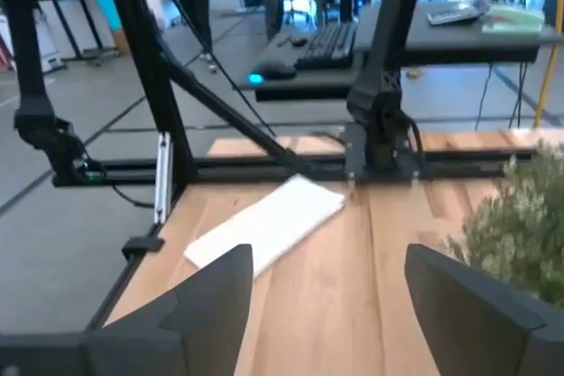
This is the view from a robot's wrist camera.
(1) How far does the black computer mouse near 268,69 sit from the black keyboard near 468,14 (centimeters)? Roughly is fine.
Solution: 53
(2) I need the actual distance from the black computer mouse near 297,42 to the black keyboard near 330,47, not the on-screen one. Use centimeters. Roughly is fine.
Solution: 22
